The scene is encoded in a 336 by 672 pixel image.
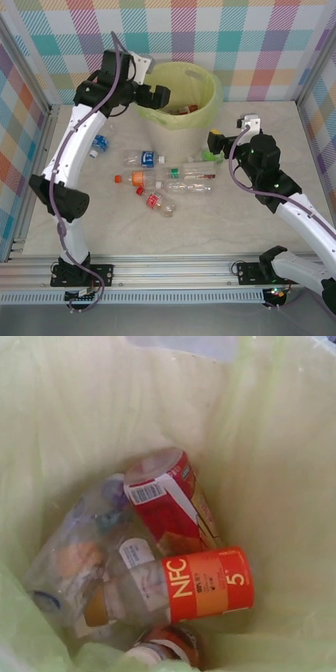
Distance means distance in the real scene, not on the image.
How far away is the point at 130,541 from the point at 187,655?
13.7 cm

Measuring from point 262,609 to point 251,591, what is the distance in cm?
1.8

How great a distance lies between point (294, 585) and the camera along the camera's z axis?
307 millimetres

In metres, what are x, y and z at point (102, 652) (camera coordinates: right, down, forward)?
(-0.044, 0.099, 0.269)

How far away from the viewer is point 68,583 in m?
0.34

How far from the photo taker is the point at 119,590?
37.7 centimetres

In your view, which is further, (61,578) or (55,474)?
(55,474)

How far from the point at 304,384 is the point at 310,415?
23mm

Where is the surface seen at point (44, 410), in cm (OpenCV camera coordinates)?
(-9.4, -7.1, 29.7)

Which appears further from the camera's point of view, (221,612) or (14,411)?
(221,612)

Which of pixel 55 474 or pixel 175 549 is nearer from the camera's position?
pixel 55 474

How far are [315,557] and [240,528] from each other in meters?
0.12

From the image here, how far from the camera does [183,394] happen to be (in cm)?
34.1

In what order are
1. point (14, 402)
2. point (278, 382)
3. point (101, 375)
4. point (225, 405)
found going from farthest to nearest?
1. point (225, 405)
2. point (101, 375)
3. point (278, 382)
4. point (14, 402)

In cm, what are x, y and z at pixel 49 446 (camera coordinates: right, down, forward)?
(-10.0, -4.9, 33.2)

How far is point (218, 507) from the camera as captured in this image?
1.407 ft

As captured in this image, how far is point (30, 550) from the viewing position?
1.199 feet

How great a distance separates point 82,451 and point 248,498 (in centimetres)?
16.4

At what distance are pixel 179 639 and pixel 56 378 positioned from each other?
0.23 meters

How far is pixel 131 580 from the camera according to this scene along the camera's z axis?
0.38 meters

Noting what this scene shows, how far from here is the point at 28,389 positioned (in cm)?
26.8

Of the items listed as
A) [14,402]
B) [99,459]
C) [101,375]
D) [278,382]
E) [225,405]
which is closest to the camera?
[14,402]

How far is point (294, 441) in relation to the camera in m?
0.30
